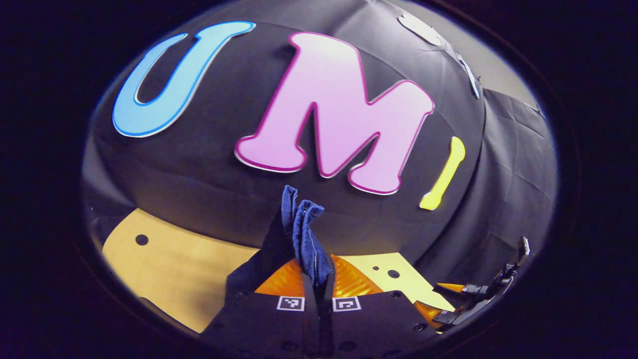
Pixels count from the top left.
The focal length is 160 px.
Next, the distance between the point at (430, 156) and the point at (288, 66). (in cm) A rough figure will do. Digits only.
40
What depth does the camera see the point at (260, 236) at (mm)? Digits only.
378
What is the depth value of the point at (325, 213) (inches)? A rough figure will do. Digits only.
14
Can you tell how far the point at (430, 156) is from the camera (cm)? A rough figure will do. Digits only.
34
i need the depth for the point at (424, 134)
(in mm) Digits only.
308
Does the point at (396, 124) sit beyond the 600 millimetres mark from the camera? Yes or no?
no
